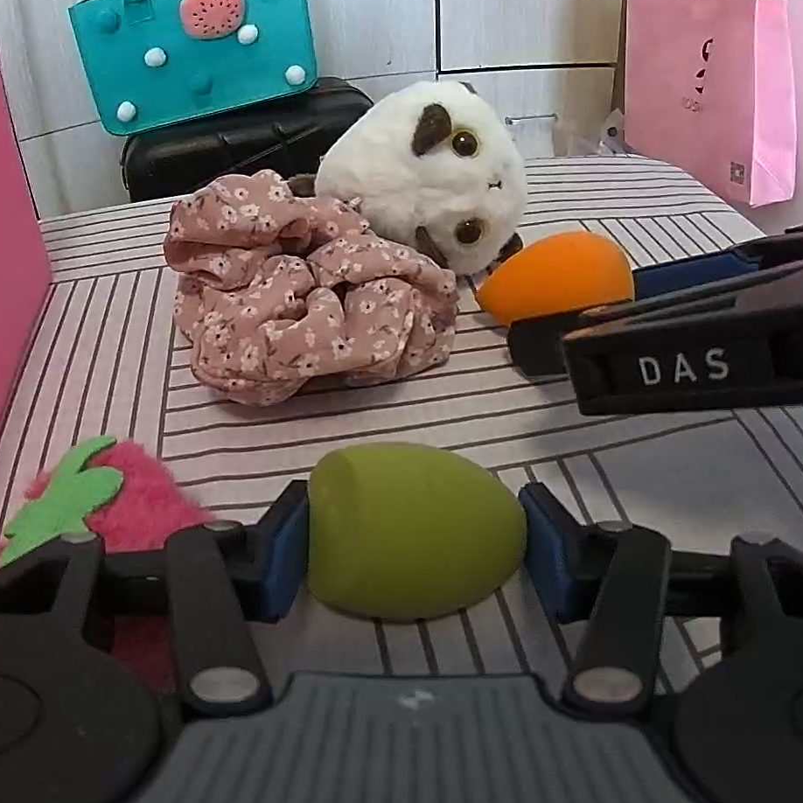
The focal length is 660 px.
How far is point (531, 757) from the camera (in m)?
0.049
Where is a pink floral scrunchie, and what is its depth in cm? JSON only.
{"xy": [313, 303], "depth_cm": 18.7}
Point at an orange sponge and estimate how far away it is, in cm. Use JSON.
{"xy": [551, 284], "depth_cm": 21.2}
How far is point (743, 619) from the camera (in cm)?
7.4
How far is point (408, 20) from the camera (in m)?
0.956
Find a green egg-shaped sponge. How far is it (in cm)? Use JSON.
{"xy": [414, 530], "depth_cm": 12.4}
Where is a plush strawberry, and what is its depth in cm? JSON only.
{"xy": [120, 500], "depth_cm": 12.8}
